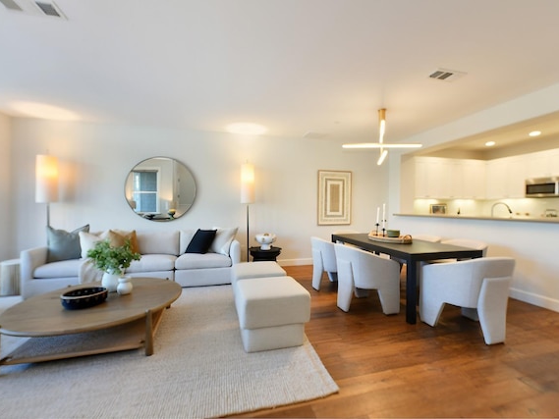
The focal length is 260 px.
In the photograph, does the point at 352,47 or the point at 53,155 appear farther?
the point at 53,155

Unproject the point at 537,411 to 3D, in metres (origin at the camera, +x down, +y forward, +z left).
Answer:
(1.16, 1.43, -1.48)

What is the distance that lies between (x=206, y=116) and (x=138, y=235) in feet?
7.13

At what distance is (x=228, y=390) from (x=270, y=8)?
102 inches

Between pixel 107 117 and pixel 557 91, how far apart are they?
19.7 feet

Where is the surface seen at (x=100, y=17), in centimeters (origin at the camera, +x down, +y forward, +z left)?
(-143, 196, 133)

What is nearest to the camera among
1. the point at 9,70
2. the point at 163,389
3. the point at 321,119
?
the point at 163,389

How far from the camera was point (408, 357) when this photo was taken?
6.47 feet

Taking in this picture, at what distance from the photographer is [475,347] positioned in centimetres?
210

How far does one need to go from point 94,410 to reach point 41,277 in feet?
8.60

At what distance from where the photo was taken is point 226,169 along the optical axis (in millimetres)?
4939

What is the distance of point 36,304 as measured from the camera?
2.24m

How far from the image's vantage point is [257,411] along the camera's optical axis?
1.47 m

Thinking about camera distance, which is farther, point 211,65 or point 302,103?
point 302,103

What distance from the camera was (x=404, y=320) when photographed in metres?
2.63

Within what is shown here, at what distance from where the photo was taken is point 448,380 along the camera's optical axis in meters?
1.71

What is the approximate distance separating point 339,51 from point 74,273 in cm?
400

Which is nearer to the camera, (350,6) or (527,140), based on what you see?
(350,6)

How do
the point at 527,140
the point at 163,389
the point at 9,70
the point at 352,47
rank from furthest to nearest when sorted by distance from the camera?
the point at 527,140 → the point at 9,70 → the point at 352,47 → the point at 163,389

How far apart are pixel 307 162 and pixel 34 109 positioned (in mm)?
4400

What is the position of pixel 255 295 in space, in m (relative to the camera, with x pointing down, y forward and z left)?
(0.70, 2.09, 0.19)

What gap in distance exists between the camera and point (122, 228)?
4522 millimetres

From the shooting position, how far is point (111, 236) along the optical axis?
3.73 m
